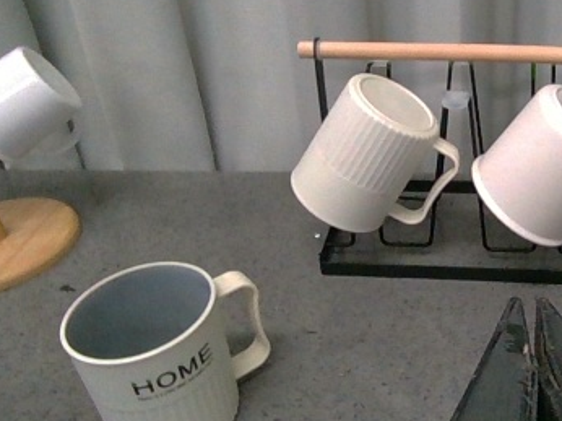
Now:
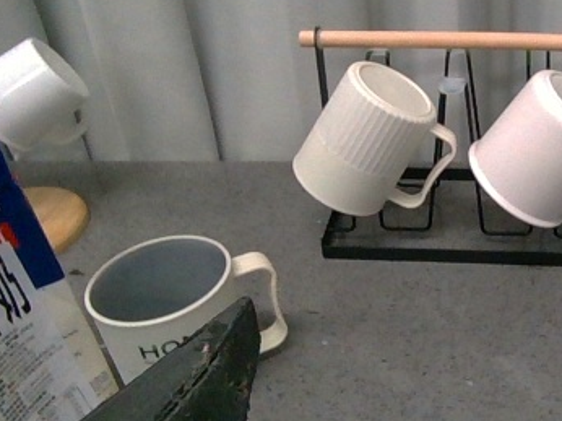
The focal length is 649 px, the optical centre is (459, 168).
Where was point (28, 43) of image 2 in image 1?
[18, 51]
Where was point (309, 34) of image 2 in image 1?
[308, 45]
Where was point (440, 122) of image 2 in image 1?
[443, 136]
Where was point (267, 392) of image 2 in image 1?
[262, 417]
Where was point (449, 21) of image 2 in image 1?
[451, 32]
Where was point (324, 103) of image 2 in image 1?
[323, 116]
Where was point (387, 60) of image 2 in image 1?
[388, 72]
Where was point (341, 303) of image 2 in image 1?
[340, 322]
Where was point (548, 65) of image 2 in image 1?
[553, 78]
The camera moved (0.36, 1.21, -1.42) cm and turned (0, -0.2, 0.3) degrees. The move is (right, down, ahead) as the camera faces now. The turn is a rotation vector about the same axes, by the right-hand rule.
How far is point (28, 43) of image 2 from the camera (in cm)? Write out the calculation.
Same point in image 1: (18, 51)
Lens distortion: too large to triangulate
Depth ~ 52.1 cm
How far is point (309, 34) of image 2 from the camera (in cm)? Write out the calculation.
Same point in image 1: (308, 45)
Lens distortion: small
With the camera's turn undone = (308, 45) rotated by (0, 0.2, -0.3) degrees = (310, 46)
Disparity in y = 46 - 34 = 12 px
Pixels from centre = 46 - 168 = -122 px
Depth = (focal length * move down - pixels from centre * move ahead) / disparity = (649 * 1.21 - (-122) * (-1.42)) / 12 = (785.29 - 173.24) / 12 = 612.05 / 12 = 51.0 cm
